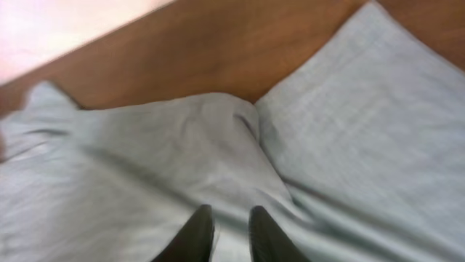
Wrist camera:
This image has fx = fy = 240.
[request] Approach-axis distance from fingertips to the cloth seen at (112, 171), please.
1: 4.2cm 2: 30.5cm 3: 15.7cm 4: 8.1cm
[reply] 3
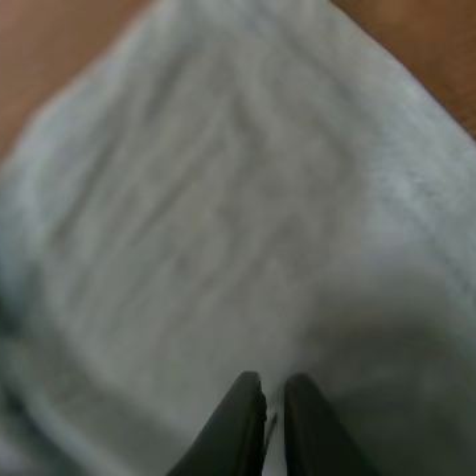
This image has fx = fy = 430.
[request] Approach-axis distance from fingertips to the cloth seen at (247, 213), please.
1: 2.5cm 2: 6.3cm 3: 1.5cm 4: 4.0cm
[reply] 4
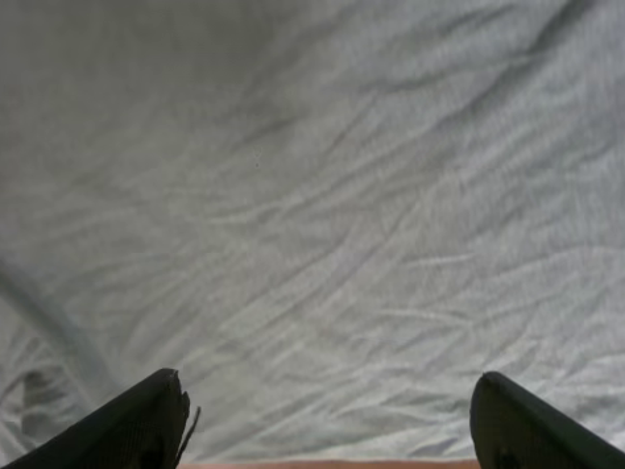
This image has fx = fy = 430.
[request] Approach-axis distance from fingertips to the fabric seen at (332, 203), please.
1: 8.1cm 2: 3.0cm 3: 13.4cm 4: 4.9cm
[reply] 3
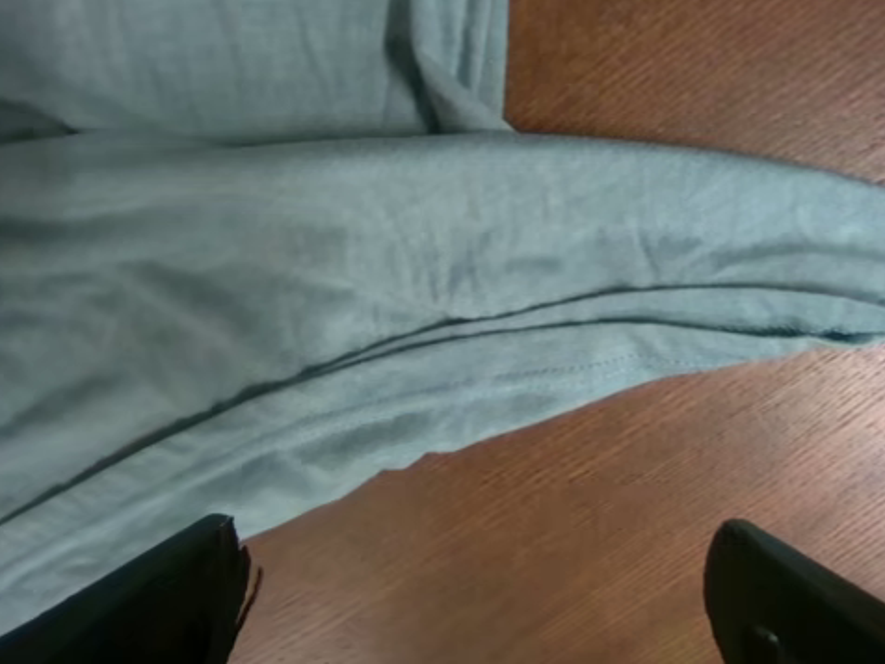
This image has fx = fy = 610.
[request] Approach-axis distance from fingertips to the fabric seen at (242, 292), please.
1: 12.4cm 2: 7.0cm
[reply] 1
